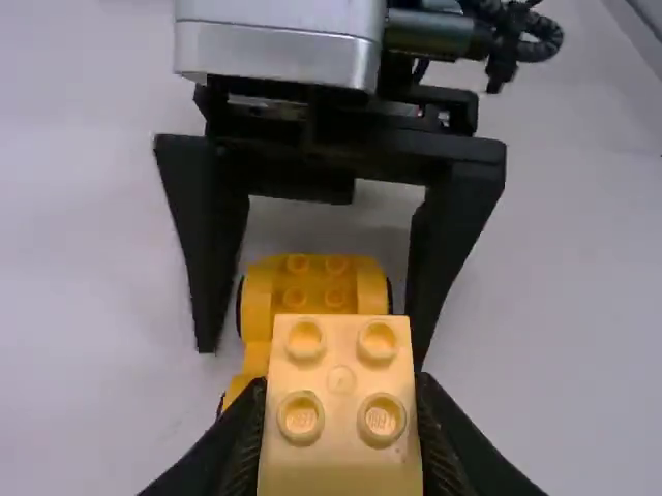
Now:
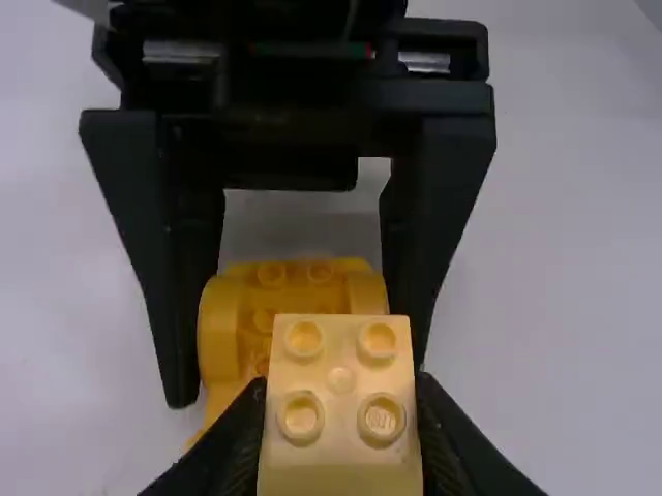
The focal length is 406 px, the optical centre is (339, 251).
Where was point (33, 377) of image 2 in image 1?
[123, 344]
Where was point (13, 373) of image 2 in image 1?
[109, 339]
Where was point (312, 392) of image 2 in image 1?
moved
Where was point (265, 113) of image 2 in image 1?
[321, 151]
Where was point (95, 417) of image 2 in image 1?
[170, 377]
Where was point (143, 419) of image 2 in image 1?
[206, 381]
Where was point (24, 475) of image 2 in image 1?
[118, 414]
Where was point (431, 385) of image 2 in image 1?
on the gripper
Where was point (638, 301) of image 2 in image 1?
[619, 318]
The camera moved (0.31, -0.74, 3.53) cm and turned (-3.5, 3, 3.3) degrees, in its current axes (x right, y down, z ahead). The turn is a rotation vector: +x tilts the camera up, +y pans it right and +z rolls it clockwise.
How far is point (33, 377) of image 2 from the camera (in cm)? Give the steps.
Same point in image 1: (123, 344)
Lens distortion: small
Corrected for the turn = (123, 344) rotated by (3.5, -3, -3.3) degrees = (103, 334)
Shift in x = 103 - 33 = 70 px
Pixels from centre = 103 - 339 = -236 px
Depth = (focal length * move right - pixels from centre * move ahead) / shift = (406 * 0.31 - (-236) * 3.53) / 70 = (125.86 - (-833.08)) / 70 = 958.94 / 70 = 13.7 cm
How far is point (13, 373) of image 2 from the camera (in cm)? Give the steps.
Same point in image 1: (109, 339)
Lens distortion: small
Corrected for the turn = (109, 339) rotated by (3.5, -3, -3.3) degrees = (88, 330)
Shift in x = 88 - 13 = 75 px
Pixels from centre = 88 - 339 = -251 px
Depth = (focal length * move right - pixels from centre * move ahead) / shift = (406 * 0.31 - (-251) * 3.53) / 75 = (125.86 - (-886.03)) / 75 = 1011.89 / 75 = 13.5 cm
